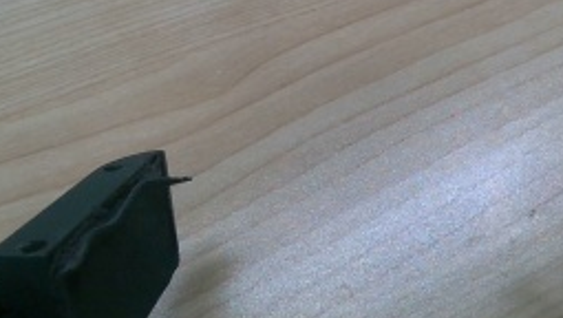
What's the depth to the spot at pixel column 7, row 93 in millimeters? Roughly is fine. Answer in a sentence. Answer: Seen from the camera, the spot at pixel column 7, row 93 lies at a depth of 147 mm.
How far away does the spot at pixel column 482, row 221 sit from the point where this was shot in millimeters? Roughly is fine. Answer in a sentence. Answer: Along the camera's viewing axis, the spot at pixel column 482, row 221 is 113 mm out.
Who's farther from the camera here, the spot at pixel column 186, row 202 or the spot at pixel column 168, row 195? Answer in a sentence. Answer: Depth comparison of the spot at pixel column 186, row 202 and the spot at pixel column 168, row 195: the farther is the spot at pixel column 186, row 202.
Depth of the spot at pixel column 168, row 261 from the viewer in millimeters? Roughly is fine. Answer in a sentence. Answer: In this image, the depth of the spot at pixel column 168, row 261 is roughly 94 mm.
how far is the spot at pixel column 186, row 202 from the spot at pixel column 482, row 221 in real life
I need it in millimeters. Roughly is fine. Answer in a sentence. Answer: The spot at pixel column 482, row 221 and the spot at pixel column 186, row 202 are 74 mm apart.
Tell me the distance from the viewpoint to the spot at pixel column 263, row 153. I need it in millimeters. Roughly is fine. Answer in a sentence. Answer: From where the picture was taken, the spot at pixel column 263, row 153 is about 129 mm away.
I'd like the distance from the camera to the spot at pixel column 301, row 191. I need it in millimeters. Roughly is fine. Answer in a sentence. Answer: The distance between the lens and the spot at pixel column 301, row 191 is 122 mm.
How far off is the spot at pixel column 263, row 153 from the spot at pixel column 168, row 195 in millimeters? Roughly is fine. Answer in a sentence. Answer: The distance of the spot at pixel column 168, row 195 from the spot at pixel column 263, row 153 is about 41 mm.
